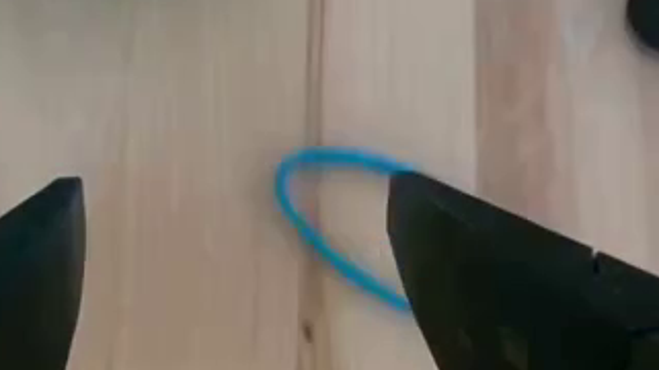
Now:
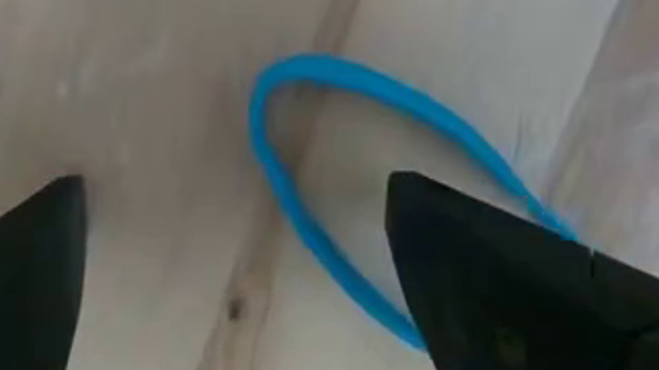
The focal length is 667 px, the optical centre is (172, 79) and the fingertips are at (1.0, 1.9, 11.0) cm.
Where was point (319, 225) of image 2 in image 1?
[344, 257]
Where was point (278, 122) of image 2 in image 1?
[297, 199]
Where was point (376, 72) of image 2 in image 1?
[349, 149]
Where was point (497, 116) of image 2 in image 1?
[431, 158]
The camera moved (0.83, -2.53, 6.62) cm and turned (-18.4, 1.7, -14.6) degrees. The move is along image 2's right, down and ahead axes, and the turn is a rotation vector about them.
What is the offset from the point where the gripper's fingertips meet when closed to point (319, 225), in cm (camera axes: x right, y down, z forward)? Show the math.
In image 1: (344, 257)
Lens distortion: small
Corrected for the turn = (344, 257) rotated by (18.4, -1.7, 14.6) degrees = (295, 74)
Disparity in y = 74 - 225 = -151 px
Pixels from centre = 74 - 79 = -5 px
Depth = (focal length × move down - pixels from centre × move ahead) / disparity = (667 × (-2.53) - (-5) × 6.62) / (-151) = (-1687.51 - (-33.1)) / (-151) = -1654.41 / (-151) = 11.0 cm
Right of the camera = (x - centre x) × depth / focal length = (319 - 172) × 11.0 / 667 = 2.4 cm
Down from the camera = (y - centre y) × depth / focal length = (225 - 79) × 11.0 / 667 = 2.4 cm
From the fingertips = (right, down, depth) - fingertips = (2.4, 2.4, 11.0) - (1.0, 1.9, 11.0) = (1.4, 0.5, 0.0) cm
Between the fingers? yes
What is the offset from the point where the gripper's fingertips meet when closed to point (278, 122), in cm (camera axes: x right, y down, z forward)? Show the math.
In image 1: (297, 199)
Lens distortion: small
Corrected for the turn = (297, 199) rotated by (18.4, -1.7, 14.6) degrees = (269, 10)
Disparity in y = 10 - 122 = -112 px
Pixels from centre = 10 - 79 = -69 px
Depth = (focal length × move down - pixels from centre × move ahead) / disparity = (667 × (-2.53) - (-69) × 6.62) / (-112) = (-1687.51 - (-456.78)) / (-112) = -1230.73 / (-112) = 11.0 cm
Right of the camera = (x - centre x) × depth / focal length = (278 - 172) × 11.0 / 667 = 1.7 cm
Down from the camera = (y - centre y) × depth / focal length = (122 - 79) × 11.0 / 667 = 0.7 cm
From the fingertips = (right, down, depth) - fingertips = (1.7, 0.7, 11.0) - (1.0, 1.9, 11.0) = (0.7, -1.2, 0.0) cm
Between the fingers? maybe
